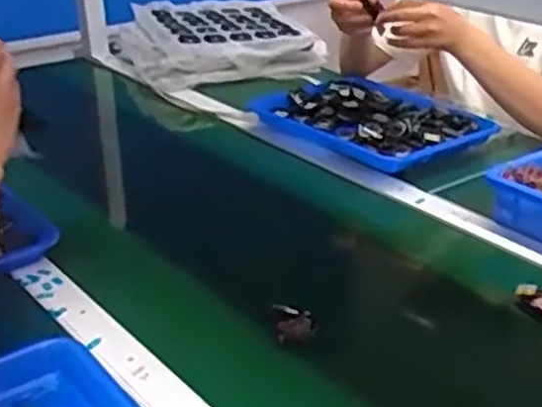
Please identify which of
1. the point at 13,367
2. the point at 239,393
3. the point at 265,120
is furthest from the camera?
the point at 265,120

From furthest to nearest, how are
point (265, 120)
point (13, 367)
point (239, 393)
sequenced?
1. point (265, 120)
2. point (239, 393)
3. point (13, 367)

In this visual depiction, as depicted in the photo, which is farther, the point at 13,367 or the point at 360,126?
the point at 360,126

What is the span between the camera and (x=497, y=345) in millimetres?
1339

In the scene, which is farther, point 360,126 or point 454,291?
point 454,291

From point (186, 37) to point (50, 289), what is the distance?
26.58 inches

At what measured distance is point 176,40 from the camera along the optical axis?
1.37 m

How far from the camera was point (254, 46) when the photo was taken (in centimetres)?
137.3

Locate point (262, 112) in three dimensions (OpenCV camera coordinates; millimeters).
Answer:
(-11, -138, 1188)

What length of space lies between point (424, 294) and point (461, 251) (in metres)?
0.19

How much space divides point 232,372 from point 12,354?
0.39 meters

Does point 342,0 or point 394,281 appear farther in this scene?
point 394,281

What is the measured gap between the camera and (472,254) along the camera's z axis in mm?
1191

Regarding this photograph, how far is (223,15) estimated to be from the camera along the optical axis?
4.894 feet

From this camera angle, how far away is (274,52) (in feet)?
4.54

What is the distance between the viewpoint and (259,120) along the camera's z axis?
118.2 centimetres

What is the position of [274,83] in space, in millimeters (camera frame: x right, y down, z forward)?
(8, -214, 1399)

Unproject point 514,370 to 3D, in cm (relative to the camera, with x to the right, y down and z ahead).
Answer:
(42.7, 29.3, 132.9)

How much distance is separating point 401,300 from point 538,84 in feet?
1.59

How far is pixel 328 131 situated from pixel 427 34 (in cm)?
19.1

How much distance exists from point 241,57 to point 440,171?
0.47 metres

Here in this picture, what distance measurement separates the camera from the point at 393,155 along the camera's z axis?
3.225ft

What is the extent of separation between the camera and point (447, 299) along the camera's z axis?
52.99 inches
